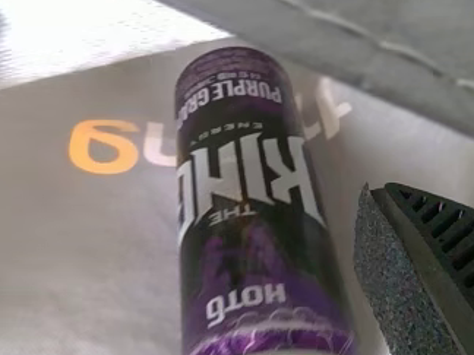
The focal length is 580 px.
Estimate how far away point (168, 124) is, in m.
0.306
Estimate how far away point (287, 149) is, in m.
0.241
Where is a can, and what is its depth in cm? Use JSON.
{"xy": [259, 254], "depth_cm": 20.2}
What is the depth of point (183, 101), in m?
0.271
